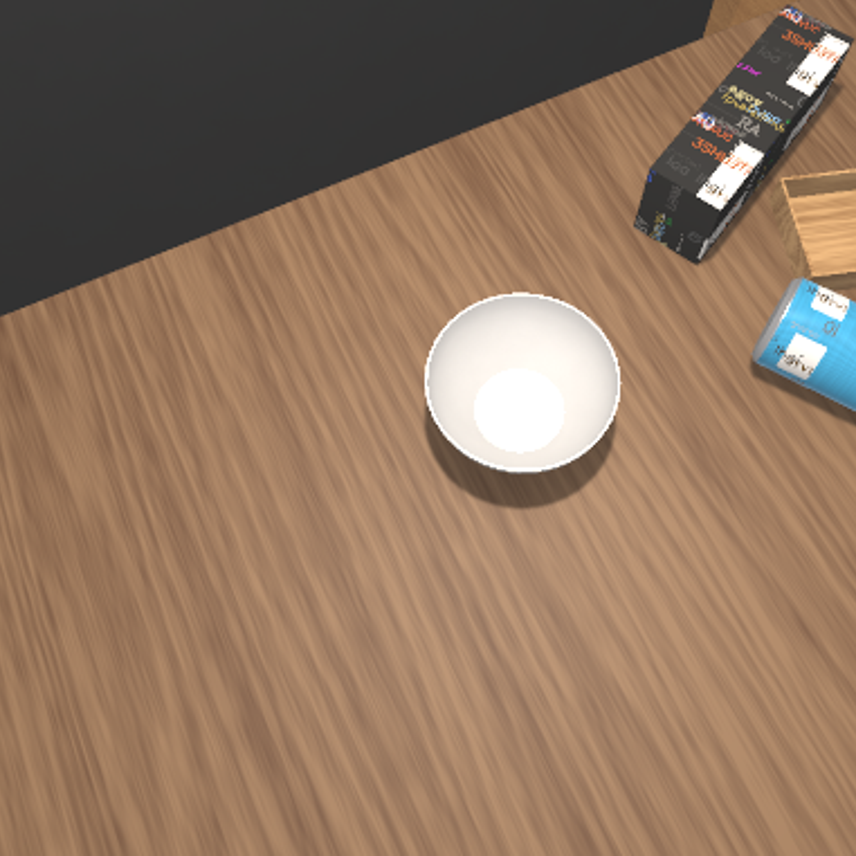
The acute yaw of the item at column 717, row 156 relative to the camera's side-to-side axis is 52 degrees.
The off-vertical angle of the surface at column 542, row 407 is 90 degrees.
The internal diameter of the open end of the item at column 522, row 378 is 4.9 in.
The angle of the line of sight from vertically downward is 22 degrees.
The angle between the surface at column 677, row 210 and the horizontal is 90 degrees.
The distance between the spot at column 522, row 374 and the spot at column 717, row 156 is 8.2 in.
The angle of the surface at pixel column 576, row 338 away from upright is 26 degrees.
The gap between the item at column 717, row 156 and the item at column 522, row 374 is 4.6 in.
